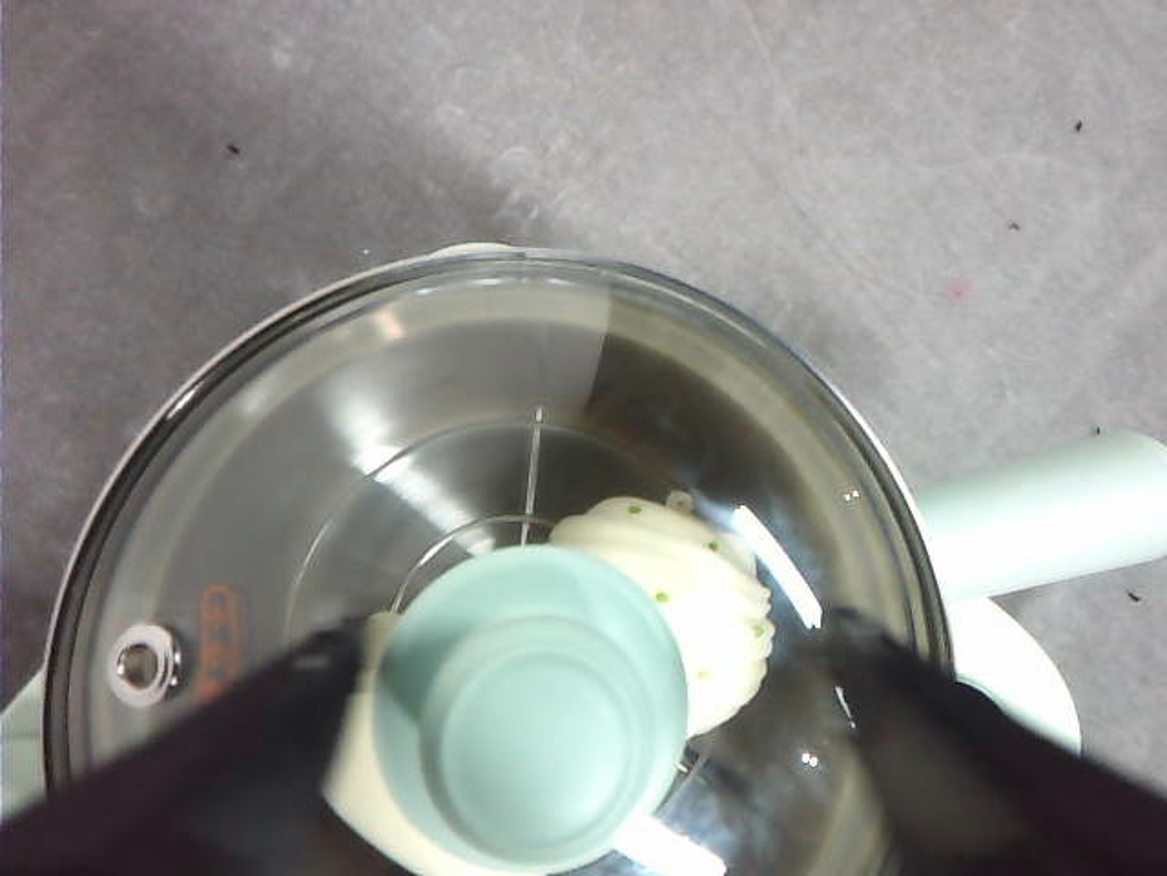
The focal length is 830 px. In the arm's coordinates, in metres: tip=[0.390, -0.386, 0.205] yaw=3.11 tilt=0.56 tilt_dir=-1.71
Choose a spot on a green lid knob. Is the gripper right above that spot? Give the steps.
Green lid knob: at (531, 701)
Where the gripper would land: (603, 637)
Offset right in the image ≈ -0.011 m
Offset up in the image ≈ -0.007 m
Image right, in the arm's axes = (cos(yaw), sin(yaw)) = (cos(3.11), sin(3.11)) = (-1.000, 0.032)
Image up, in the arm's axes = (-sin(yaw), cos(yaw)) = (-0.032, -1.000)
Move = offset right × image right + offset up × image up = -0.011 × (-1.000, 0.032) + (-0.007) × (-0.032, -1.000) = (0.011, 0.007) m
Target = tip + move = (0.390, -0.386) + (0.011, 0.007) = (0.401, -0.379) m
Length of the move = √(0.011² + 0.007²) = 0.013 m
Lined up (within 0.02 m)? 0.013 < 0.02, so yes
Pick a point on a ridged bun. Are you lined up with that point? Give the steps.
Ridged bun: at (702, 592)
Where the gripper would land: (603, 637)
Offset right in the image ≈ 0.023 m
Offset up in the image ≈ 0.007 m
Image right, in the arm's axes = (cos(yaw), sin(yaw)) = (cos(3.11), sin(3.11)) = (-1.000, 0.032)
Image up, in the arm's axes = (-sin(yaw), cos(yaw)) = (-0.032, -1.000)
Move = offset right × image right + offset up × image up = 0.023 × (-1.000, 0.032) + 0.007 × (-0.032, -1.000) = (-0.023, -0.006) m
Target = tip + move = (0.390, -0.386) + (-0.023, -0.006) = (0.367, -0.392) m
Length of the move = √((-0.023)² + (-0.006)²) = 0.024 m
Lined up (within 0.02 m)? 0.024 ≥ 0.02, so no
